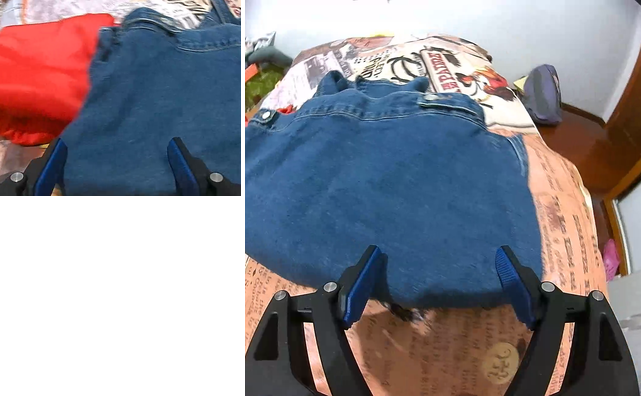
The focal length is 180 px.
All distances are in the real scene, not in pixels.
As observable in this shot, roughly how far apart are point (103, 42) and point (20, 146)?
0.16 m

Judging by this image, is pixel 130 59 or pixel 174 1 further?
pixel 174 1

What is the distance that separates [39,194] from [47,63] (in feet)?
0.58

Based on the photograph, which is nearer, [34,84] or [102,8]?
[34,84]

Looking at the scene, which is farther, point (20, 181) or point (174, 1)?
point (174, 1)

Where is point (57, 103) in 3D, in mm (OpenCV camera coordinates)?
(-63, 6, 174)

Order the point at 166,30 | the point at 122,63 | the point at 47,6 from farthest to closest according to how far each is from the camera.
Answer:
the point at 47,6, the point at 166,30, the point at 122,63

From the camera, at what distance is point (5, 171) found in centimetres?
17.7

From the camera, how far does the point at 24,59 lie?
208mm

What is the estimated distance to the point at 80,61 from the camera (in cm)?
21.4

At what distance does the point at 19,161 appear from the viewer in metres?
0.19

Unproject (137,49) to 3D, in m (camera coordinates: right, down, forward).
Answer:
(0.016, -0.047, 0.169)

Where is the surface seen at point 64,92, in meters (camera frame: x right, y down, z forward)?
(-0.057, -0.006, 0.181)

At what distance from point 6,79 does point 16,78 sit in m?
0.01

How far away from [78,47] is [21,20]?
27.3 centimetres

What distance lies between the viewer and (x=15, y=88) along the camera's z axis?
160 mm

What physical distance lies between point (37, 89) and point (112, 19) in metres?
0.14

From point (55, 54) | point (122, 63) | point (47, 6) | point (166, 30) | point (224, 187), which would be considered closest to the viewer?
point (224, 187)

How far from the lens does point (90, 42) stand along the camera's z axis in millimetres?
219

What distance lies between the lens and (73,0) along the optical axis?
1.280 feet

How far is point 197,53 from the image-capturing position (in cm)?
18.7

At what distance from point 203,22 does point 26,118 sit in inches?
11.13

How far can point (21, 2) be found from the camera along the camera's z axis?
387 mm
